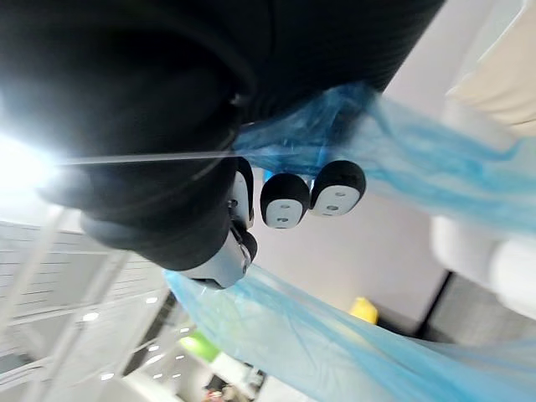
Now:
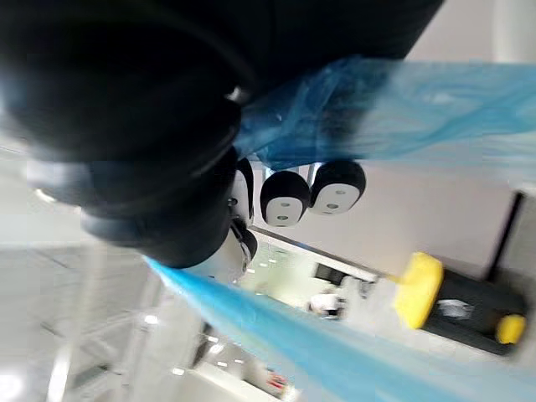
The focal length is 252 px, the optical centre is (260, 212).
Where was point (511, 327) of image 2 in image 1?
hidden
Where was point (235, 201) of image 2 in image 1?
on the gripper
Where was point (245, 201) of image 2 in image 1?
on the gripper
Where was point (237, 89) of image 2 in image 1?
on the gripper
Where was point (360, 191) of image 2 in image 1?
on the gripper
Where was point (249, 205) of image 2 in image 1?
on the gripper
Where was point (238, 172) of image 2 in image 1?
on the gripper
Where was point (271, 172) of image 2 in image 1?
on the gripper
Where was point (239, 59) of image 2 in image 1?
on the gripper
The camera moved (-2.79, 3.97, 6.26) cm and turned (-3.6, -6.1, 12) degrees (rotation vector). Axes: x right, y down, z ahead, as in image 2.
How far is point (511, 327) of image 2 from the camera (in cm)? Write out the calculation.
Match in image 1: hidden, so can't triangulate
Depth ≈ 99.1 cm
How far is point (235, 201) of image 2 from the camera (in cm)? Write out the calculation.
Match in image 1: it moves with the camera, so can't triangulate
Depth ≈ 10.8 cm
